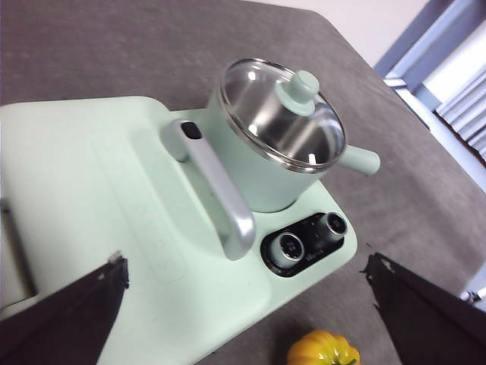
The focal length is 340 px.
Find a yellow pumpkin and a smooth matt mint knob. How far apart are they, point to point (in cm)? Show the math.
Yellow pumpkin: pixel (321, 347), depth ≈ 34.4 cm
Smooth matt mint knob: pixel (296, 93), depth ≈ 34.8 cm
Gap in the image plane ≈ 25.5 cm
Depth gap = 34.8 - 34.4 = 0.4 cm
Distance = √(gap in the image plane² + depth gap²) = √(25.5² + 0.4²) = 25.5 cm
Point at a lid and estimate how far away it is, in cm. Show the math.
Location: (276, 106)
Opposite edges: (234, 63), (333, 162)
Apparent span = √((333 - 234)² + (162 - 63)²) = 140 px
Physical span ≈ 15.1 cm
Depth = focal length × physical span / apparent span = 340 × 15.1 / 140 = 36.7 cm
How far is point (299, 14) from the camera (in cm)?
97.5
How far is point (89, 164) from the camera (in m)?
0.294
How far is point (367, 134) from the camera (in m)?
0.741
